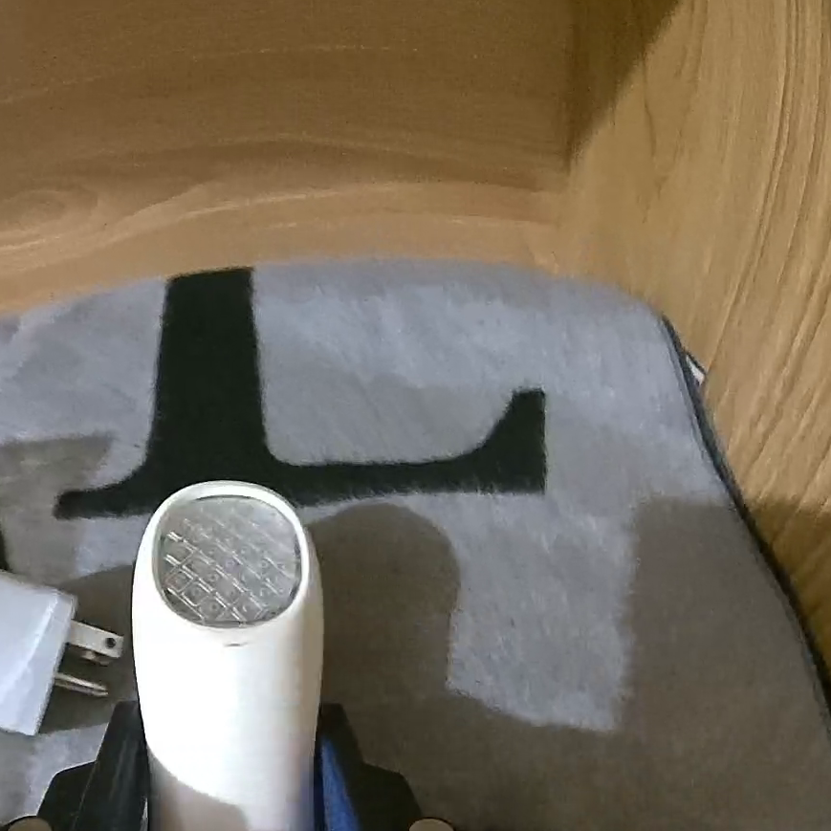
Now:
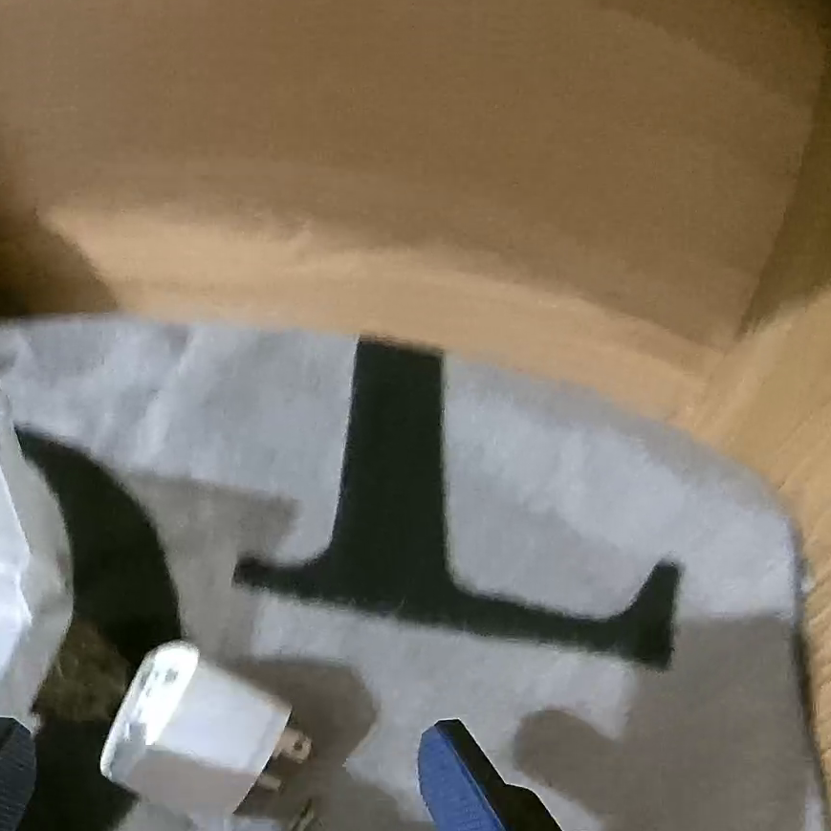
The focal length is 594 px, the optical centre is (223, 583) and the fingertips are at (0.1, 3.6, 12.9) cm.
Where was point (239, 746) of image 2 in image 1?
[27, 647]
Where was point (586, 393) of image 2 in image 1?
[410, 262]
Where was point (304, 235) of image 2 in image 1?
[102, 204]
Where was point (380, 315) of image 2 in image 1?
[189, 254]
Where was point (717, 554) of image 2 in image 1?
[582, 368]
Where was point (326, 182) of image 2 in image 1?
[110, 150]
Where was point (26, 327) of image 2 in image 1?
out of view
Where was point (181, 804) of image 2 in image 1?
out of view
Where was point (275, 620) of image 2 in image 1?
[94, 539]
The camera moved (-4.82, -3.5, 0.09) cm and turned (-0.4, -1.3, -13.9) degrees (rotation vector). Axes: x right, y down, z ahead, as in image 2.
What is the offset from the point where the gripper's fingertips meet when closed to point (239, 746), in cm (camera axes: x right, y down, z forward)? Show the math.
In image 1: (27, 647)
Lens distortion: small
Corrected for the turn = (27, 647) rotated by (0.4, 1.3, 13.9) degrees = (33, 595)
Disparity in x = 33 - 239 = -206 px
Pixels from centre = 33 - 223 = -190 px
Depth = (focal length · move right - pixels from centre · move ahead) / disparity = (594 · (-4.82) - (-190) · 0.09) / (-206) = (-2863.08 - (-17.1)) / (-206) = -2845.98 / (-206) = 13.8 cm
Right of the camera = (x - centre x) · depth / focal length = (239 - 223) · 13.8 / 594 = 0.4 cm
Down from the camera = (y - centre y) · depth / focal length = (746 - 583) · 13.8 / 594 = 3.8 cm
From the fingertips = (right, down, depth) - fingertips = (0.4, 3.8, 13.8) - (0.1, 3.6, 12.9) = (0.3, 0.2, 0.9) cm
Between the fingers? maybe
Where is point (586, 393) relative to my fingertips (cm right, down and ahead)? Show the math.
In image 1: (410, 262)
Lens distortion: too large to triangulate
Estimated depth ≈ 23.2 cm
Right of the camera ≈ 17.2 cm
Down from the camera ≈ -9.0 cm
From the fingertips = (right, down, depth) - fingertips = (17.2, -9.0, 23.2) - (0.1, 3.6, 12.9) = (17.1, -12.6, 10.3) cm
Between the fingers? no
